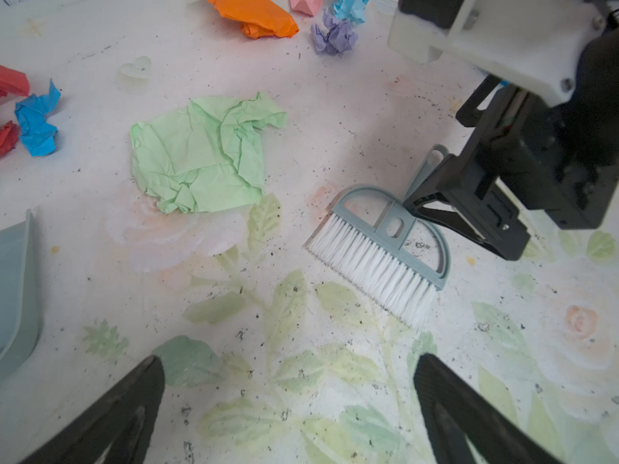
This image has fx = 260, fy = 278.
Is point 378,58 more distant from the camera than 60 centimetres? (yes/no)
No.
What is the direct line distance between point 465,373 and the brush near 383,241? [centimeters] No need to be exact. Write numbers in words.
Eleven centimetres.
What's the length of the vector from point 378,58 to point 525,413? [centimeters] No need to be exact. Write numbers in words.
Thirty-five centimetres.
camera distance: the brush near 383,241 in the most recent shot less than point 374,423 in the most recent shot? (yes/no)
No.
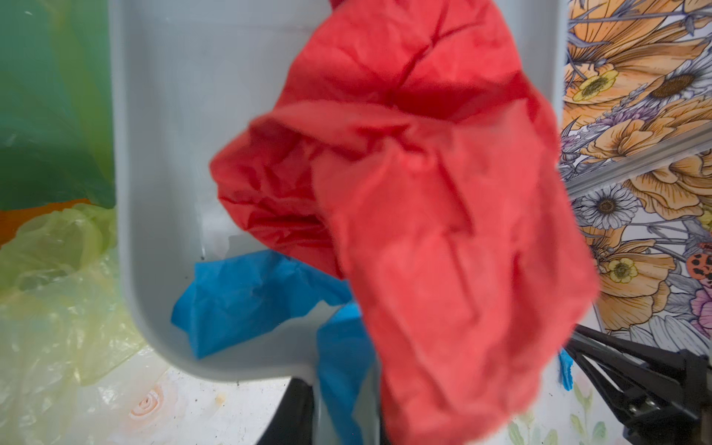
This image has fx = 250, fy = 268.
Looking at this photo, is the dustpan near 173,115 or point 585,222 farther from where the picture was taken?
Point 585,222.
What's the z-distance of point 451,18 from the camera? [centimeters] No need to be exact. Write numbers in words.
Seven centimetres.
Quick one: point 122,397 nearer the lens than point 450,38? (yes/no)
No.
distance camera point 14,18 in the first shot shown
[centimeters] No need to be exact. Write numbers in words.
Twenty-seven centimetres.
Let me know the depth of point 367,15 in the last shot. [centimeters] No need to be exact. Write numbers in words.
Seven centimetres.
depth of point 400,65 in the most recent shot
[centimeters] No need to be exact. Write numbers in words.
Seven centimetres.
